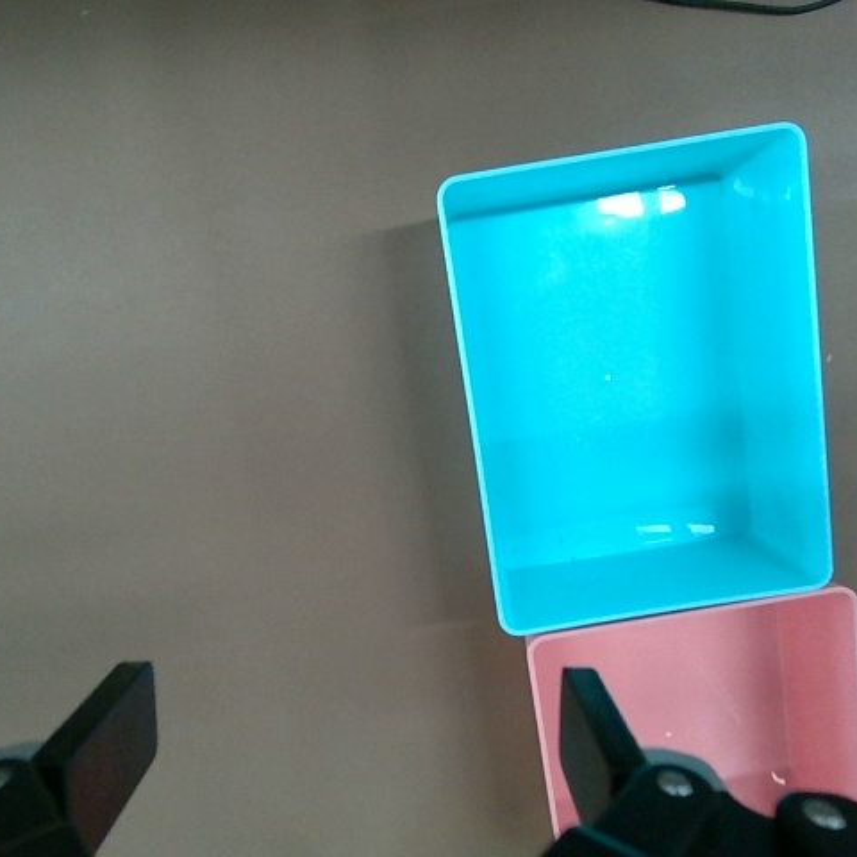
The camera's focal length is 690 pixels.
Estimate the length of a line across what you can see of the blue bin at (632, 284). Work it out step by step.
Physical span ≈ 25.4 cm
Edges: (469, 406), (819, 354)
Span in the image = sqrt((819 - 469)^2 + (406 - 354)^2) = 354 px
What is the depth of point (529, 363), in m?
0.56
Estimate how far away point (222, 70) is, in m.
0.53
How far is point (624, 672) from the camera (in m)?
0.60
